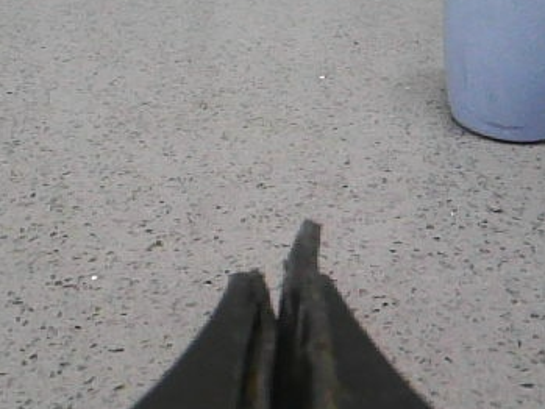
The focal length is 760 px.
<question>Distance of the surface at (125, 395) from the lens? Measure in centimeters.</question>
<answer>20.6</answer>
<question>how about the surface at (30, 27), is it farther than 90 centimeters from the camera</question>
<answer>No</answer>
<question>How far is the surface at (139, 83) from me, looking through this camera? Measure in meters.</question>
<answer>0.391</answer>
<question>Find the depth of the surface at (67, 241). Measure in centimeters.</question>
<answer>26.7</answer>
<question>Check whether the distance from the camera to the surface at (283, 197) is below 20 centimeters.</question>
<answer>No</answer>
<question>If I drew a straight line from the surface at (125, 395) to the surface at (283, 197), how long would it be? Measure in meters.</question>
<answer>0.111</answer>
